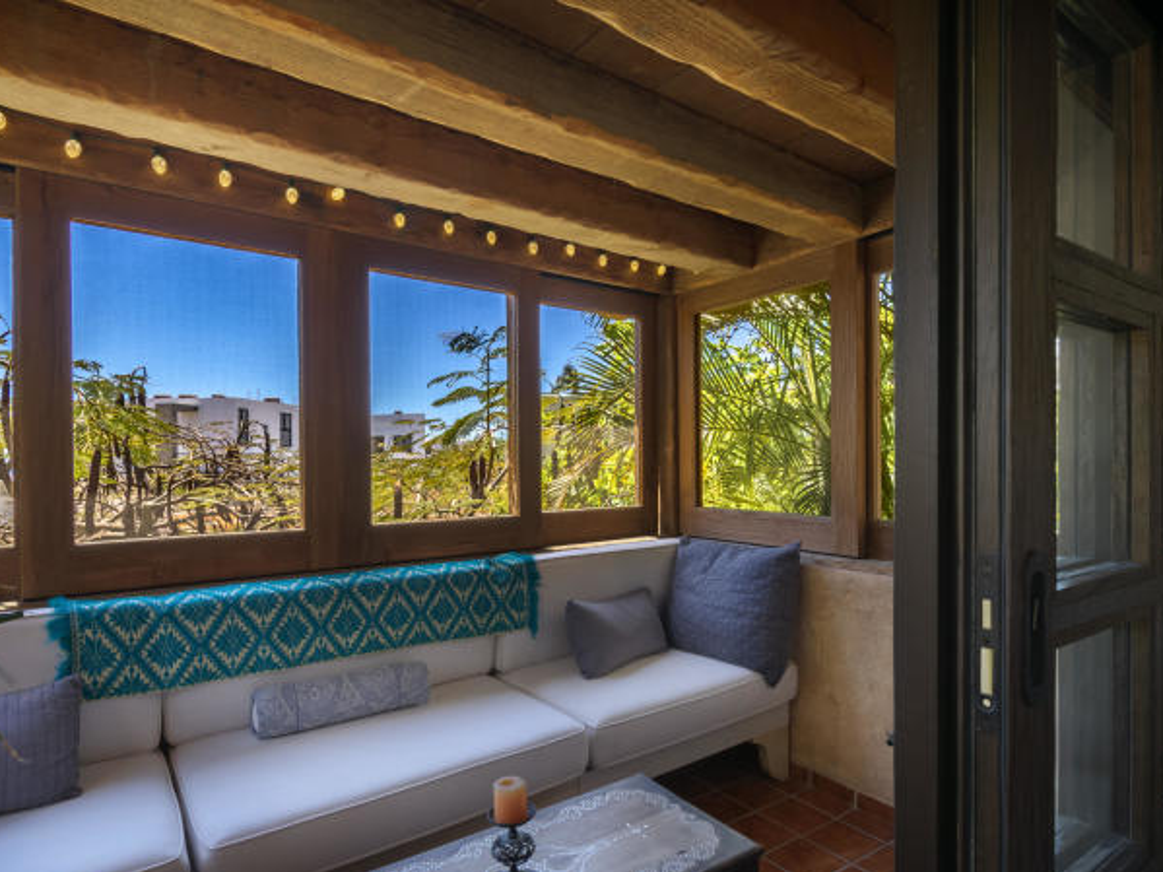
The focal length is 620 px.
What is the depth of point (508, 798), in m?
1.300
